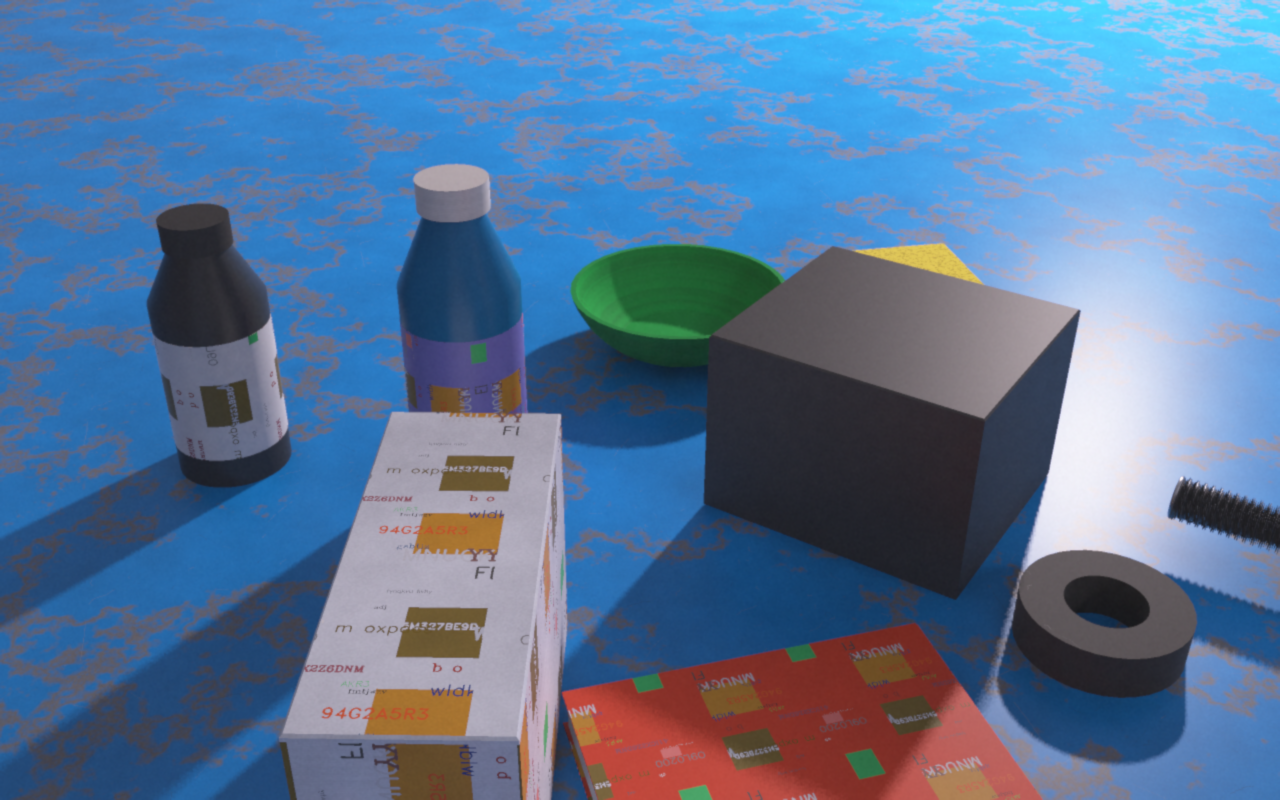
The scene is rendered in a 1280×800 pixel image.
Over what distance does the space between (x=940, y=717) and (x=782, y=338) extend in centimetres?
16.9

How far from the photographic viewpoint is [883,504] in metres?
0.53

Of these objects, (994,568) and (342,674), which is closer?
(342,674)

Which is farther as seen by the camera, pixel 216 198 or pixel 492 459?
pixel 216 198

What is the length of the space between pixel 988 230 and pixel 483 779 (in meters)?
0.63

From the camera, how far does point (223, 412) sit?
1.906ft

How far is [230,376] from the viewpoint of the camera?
1.884ft

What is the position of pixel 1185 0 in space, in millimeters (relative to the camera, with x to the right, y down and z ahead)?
(585, -429, 1401)

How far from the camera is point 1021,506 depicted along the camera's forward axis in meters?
0.58

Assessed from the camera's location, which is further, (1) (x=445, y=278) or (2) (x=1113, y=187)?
(2) (x=1113, y=187)

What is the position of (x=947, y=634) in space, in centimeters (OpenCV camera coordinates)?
(12.1, 9.2, 51.5)

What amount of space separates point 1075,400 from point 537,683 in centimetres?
39.4

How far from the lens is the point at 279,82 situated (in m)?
1.14

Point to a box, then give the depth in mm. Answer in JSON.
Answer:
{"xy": [887, 413], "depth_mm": 512}

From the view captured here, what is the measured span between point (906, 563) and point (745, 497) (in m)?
0.08

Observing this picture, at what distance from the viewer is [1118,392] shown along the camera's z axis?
679mm

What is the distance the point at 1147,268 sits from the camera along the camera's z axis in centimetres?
81.2

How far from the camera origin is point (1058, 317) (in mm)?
562
